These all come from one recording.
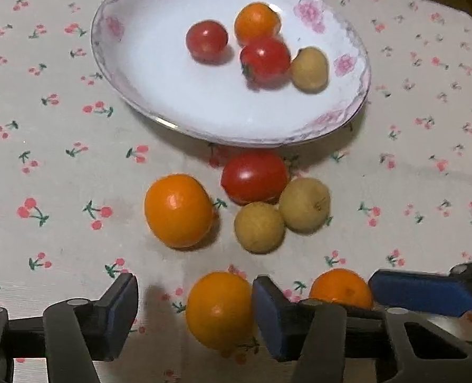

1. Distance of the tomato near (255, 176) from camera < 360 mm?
Yes
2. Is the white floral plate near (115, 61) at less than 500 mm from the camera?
Yes
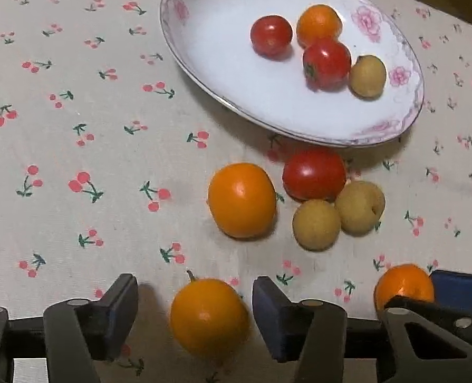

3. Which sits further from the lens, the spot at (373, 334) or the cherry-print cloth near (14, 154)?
The cherry-print cloth near (14, 154)
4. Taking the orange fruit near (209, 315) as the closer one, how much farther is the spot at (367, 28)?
Approximately 143 mm
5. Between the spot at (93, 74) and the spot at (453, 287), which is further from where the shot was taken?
The spot at (93, 74)
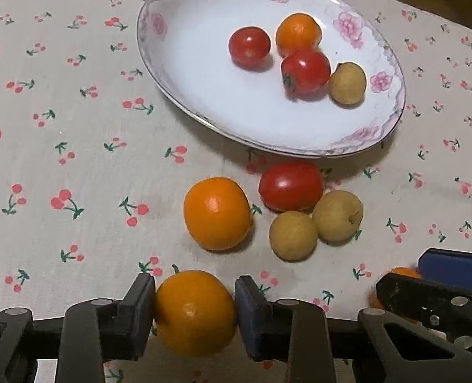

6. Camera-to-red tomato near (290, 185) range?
Approximately 209 mm
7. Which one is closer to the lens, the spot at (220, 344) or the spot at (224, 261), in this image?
The spot at (220, 344)
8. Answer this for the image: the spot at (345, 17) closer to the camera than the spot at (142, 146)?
No
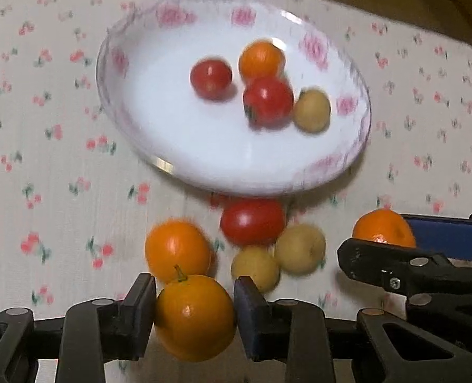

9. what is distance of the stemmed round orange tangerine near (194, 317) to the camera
Approximately 134 mm
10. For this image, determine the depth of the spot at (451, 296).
Approximately 106 mm
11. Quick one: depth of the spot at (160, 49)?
Approximately 276 mm
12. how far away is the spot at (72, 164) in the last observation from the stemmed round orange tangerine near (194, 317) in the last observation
Approximately 140 mm
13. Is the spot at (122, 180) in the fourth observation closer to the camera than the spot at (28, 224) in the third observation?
No
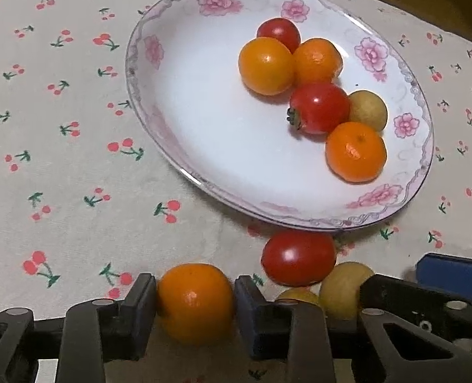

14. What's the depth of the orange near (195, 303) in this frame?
Approximately 139 mm
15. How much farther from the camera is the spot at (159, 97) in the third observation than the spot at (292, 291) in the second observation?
46 mm
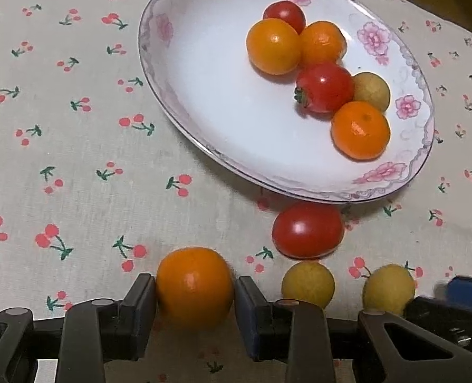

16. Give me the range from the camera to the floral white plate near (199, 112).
Approximately 207 mm
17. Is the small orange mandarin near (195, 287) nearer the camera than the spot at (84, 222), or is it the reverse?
The small orange mandarin near (195, 287)
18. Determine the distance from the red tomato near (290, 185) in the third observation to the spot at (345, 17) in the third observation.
Approximately 170 mm
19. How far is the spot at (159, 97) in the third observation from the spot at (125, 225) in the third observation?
Approximately 89 mm
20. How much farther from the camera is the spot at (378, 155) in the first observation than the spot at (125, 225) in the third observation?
56 mm
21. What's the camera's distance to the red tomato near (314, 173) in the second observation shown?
Approximately 206 mm
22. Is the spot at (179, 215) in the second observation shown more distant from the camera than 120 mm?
Yes
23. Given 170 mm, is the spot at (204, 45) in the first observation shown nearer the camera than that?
No
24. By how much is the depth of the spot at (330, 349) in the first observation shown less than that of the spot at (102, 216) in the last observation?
102 mm
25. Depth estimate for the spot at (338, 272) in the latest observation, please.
Approximately 203 mm
